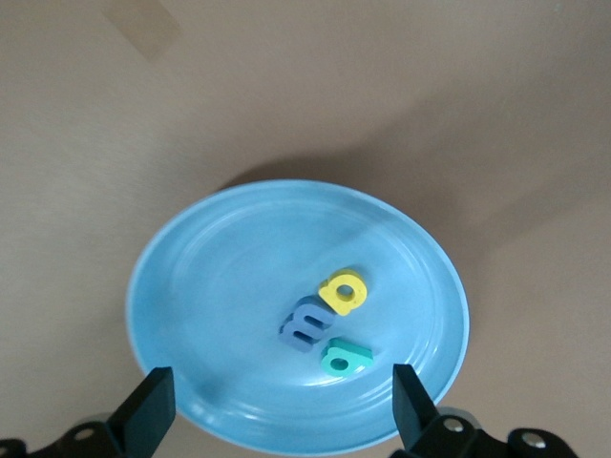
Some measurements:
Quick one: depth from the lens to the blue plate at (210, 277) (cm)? 22.3
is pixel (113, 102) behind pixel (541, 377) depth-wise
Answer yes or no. No
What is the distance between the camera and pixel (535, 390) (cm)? 25.6
